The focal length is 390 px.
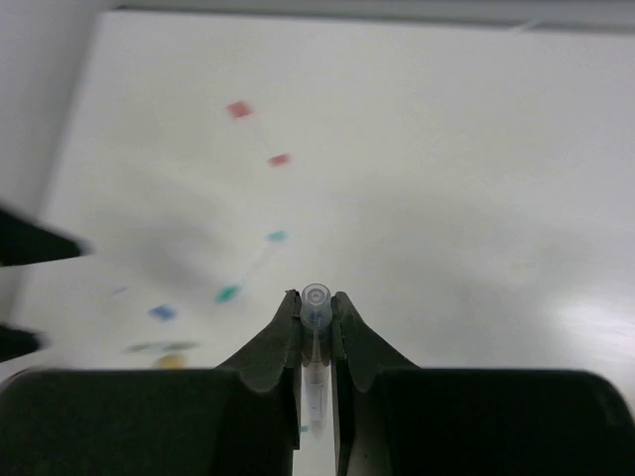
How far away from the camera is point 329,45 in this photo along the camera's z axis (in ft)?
1.547

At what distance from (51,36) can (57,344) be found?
581 mm

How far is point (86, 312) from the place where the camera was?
0.645 metres

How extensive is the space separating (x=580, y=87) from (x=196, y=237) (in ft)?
1.545

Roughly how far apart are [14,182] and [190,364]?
579 millimetres

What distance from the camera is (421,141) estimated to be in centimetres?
40.6

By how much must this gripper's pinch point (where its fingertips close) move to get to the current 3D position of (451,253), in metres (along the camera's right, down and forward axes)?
(0.127, -0.011, 0.231)

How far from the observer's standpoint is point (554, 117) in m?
0.350

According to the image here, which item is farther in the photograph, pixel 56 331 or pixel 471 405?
pixel 56 331

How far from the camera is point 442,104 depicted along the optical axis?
1.309 feet

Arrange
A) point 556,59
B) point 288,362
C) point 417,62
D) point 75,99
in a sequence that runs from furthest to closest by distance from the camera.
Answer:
point 75,99, point 417,62, point 556,59, point 288,362

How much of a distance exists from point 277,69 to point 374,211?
0.239m

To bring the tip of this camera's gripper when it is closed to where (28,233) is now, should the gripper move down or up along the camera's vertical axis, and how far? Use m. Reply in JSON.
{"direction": "up", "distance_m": 0.029}

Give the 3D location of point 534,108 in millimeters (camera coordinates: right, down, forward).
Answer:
(194, -124, 358)

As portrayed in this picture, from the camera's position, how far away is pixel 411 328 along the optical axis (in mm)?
391

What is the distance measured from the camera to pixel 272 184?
49.1cm

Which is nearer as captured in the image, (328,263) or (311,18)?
(328,263)

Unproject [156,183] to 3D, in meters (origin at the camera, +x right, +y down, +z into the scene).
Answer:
(-0.258, -0.090, 0.596)

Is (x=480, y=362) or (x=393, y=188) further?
(x=393, y=188)

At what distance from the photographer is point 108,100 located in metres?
0.680

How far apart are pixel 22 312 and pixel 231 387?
914 mm

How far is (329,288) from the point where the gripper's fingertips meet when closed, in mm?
291

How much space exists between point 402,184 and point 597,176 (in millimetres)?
172

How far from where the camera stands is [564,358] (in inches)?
12.90

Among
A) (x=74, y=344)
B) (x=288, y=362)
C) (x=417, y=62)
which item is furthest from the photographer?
(x=74, y=344)

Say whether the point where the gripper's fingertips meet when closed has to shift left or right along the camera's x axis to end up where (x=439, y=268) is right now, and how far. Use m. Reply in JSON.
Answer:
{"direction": "right", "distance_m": 0.115}

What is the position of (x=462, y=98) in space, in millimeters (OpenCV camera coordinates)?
(139, -145, 390)
